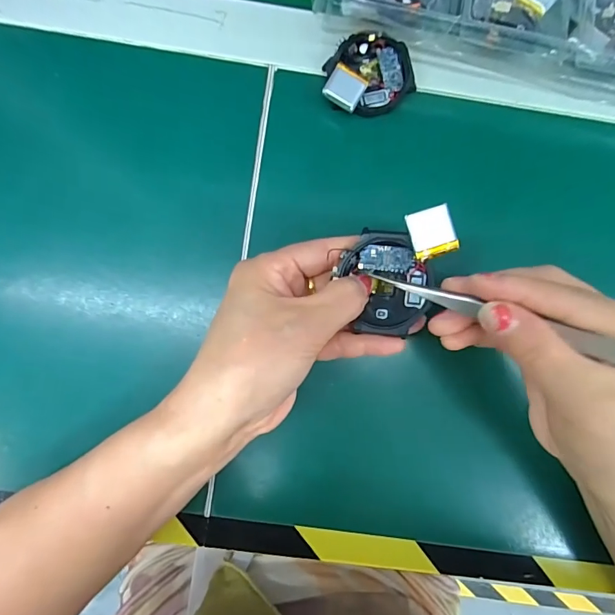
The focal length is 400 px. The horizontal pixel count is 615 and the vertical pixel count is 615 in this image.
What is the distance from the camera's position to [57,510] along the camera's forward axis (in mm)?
187

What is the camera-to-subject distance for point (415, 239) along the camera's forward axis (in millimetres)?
193

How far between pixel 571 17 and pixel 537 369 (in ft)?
0.75

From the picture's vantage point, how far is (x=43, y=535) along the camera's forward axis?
0.607 ft

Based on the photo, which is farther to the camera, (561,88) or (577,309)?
(561,88)

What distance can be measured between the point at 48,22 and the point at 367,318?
0.27 metres

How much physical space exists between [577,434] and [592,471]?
0.02 metres

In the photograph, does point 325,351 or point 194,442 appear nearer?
point 194,442

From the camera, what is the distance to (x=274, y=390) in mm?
172

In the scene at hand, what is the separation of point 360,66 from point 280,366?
0.20 meters

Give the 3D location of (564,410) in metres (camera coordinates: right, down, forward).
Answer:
(0.108, 0.043, 0.168)

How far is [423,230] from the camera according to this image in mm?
191

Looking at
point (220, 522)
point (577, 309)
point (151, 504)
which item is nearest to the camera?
point (577, 309)

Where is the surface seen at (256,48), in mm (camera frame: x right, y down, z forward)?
(-33, -165, 257)

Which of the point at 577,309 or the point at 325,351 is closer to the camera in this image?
the point at 577,309

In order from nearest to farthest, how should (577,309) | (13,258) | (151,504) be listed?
(577,309)
(151,504)
(13,258)

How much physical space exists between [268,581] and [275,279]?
27.9cm

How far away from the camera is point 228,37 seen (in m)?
0.26

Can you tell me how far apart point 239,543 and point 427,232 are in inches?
8.38

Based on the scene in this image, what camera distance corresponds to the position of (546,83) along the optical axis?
26.0 centimetres

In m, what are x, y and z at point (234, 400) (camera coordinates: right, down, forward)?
(-0.030, 0.038, 0.166)

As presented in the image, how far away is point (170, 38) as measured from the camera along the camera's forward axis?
252 mm

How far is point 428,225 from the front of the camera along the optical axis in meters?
0.19
